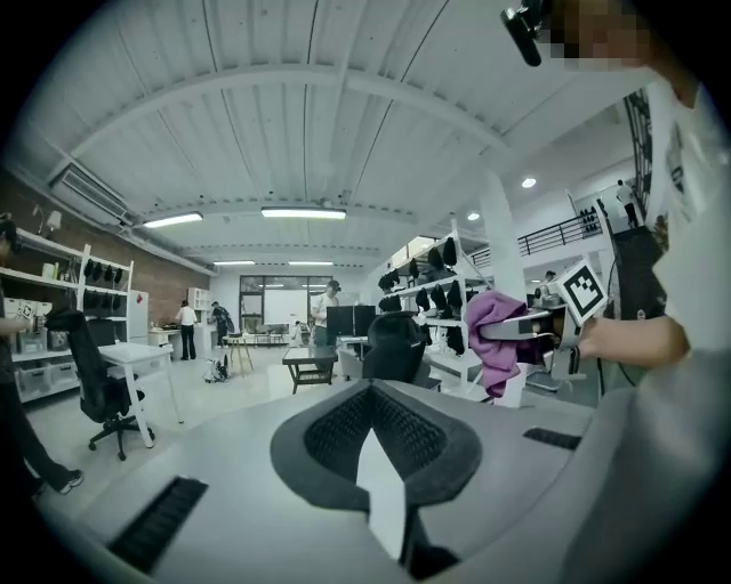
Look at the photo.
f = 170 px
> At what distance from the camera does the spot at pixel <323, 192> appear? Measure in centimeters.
230.2 cm
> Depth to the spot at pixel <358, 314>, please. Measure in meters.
2.583 m
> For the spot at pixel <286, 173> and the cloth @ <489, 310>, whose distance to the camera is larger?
the spot at pixel <286, 173>
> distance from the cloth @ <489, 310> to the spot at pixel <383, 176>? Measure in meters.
2.432 m
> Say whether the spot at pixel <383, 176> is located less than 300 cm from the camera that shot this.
yes
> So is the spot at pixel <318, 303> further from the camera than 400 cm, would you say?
no
